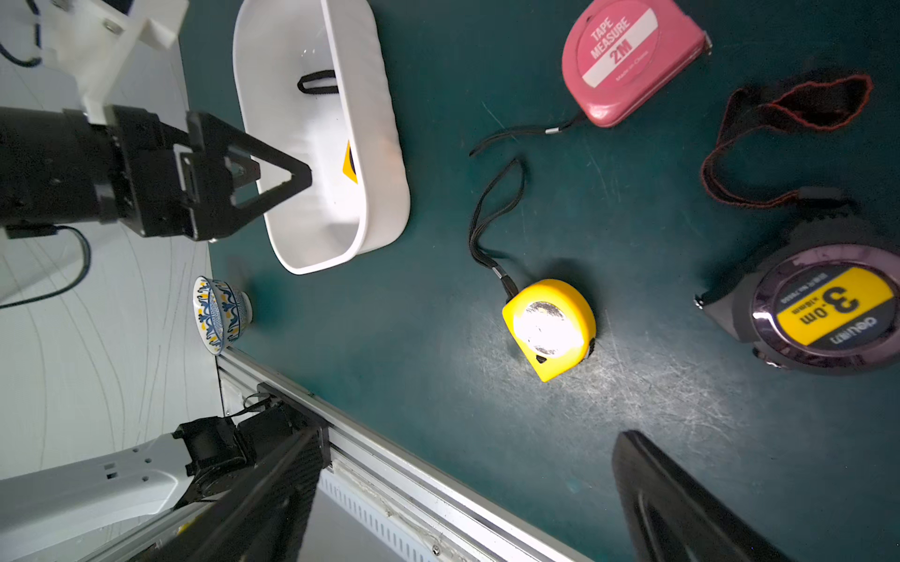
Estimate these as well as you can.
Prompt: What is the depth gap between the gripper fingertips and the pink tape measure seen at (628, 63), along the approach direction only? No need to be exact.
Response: 0.14 meters

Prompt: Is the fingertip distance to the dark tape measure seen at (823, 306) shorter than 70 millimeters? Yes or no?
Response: no

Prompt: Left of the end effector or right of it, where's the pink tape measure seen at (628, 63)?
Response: right

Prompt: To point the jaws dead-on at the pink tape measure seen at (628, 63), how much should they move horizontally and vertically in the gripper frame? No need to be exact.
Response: right by 0.09 meters; up by 0.11 meters

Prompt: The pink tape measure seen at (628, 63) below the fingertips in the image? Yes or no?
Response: no

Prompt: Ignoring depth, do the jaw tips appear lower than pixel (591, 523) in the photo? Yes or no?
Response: no

